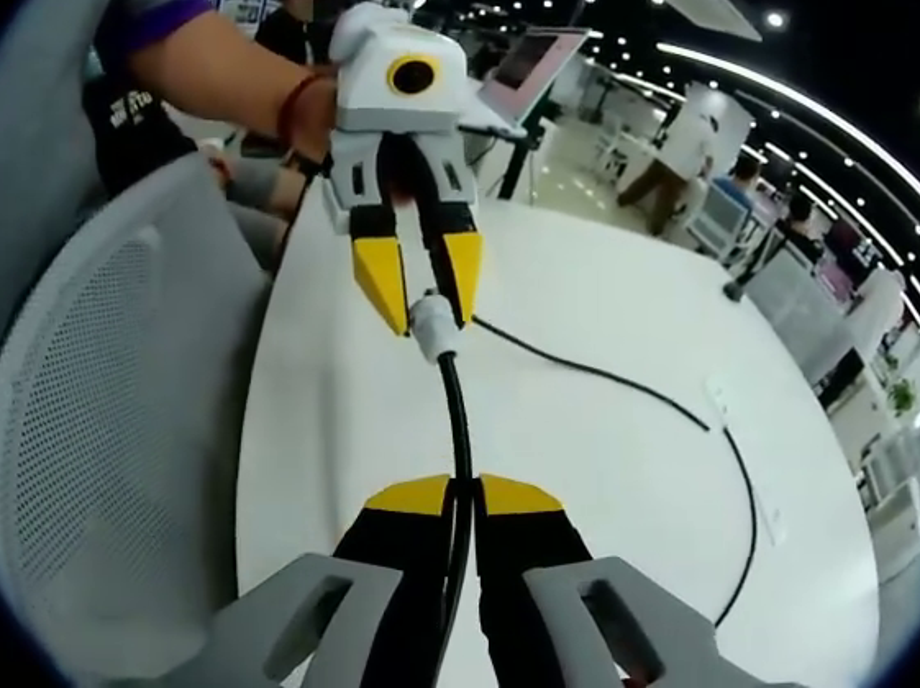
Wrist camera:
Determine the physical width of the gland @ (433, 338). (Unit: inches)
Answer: 0.8 in.
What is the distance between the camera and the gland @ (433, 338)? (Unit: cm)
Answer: 14.9 cm.
